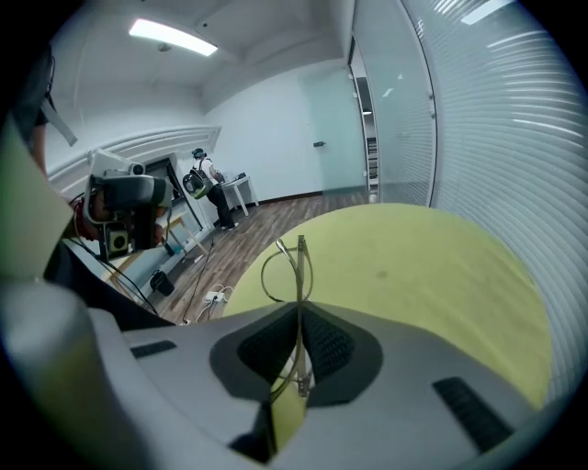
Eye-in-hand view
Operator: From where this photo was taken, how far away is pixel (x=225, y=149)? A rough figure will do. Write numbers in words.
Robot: Two hundred sixty-seven centimetres.
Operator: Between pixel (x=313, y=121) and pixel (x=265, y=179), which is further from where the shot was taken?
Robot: Pixel (x=265, y=179).
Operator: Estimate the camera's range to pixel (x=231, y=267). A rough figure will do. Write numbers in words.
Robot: One hundred fifty-eight centimetres.
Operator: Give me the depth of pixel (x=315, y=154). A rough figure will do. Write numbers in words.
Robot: Two hundred thirty-six centimetres.
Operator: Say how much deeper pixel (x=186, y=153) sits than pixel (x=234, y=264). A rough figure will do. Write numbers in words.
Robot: Forty-nine centimetres.
